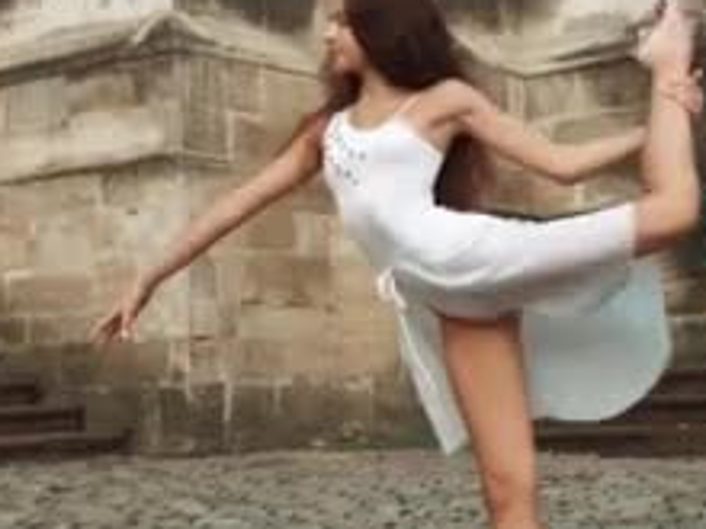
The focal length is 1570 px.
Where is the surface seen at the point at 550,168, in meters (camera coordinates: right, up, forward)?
(0.37, 0.18, 2.94)

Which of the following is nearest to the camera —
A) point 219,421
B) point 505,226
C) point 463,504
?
point 505,226

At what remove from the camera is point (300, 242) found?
1001 centimetres

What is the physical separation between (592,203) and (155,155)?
3.03 m

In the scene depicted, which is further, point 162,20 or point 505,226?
point 162,20

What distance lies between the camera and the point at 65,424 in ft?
30.9

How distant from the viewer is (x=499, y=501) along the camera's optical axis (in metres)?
3.11

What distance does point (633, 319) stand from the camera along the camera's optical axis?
325 centimetres

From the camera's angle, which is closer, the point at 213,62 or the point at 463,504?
the point at 463,504

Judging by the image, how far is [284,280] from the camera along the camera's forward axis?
982 centimetres

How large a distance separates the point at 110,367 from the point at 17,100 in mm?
1922

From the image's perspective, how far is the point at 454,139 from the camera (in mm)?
3159

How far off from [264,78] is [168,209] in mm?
1161

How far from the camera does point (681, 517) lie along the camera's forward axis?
19.3ft

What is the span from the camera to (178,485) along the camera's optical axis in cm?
744

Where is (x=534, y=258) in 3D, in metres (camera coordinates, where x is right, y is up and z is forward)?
(0.34, 0.01, 2.94)

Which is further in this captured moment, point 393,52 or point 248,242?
point 248,242

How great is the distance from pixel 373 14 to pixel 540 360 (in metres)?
0.80

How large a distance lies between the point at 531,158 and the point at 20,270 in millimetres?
7349

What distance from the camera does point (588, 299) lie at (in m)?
3.06

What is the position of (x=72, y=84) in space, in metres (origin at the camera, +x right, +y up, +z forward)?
(-1.73, 1.11, 9.80)

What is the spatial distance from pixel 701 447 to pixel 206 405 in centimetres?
285

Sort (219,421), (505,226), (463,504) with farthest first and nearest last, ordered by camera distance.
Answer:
1. (219,421)
2. (463,504)
3. (505,226)
